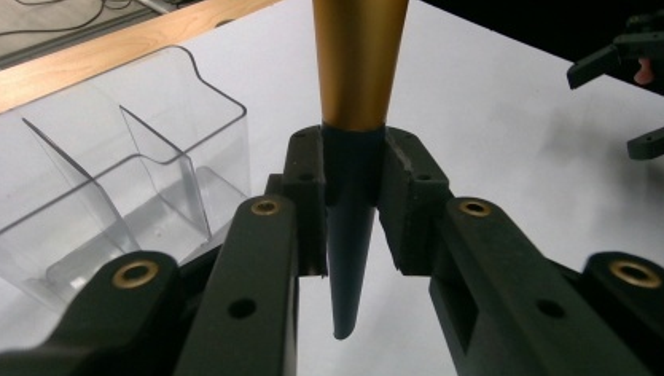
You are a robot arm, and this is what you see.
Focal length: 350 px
Operator: What is the range offset of the surface at column 367, row 219 behind the surface at column 443, row 284?
Robot: 3.7 cm
Operator: What is the range offset of the surface at column 513, row 45 behind the surface at column 531, row 169?
Robot: 15.9 cm
Operator: What is the range offset of the surface at column 591, row 96 behind the surface at column 500, row 174?
Robot: 10.9 cm
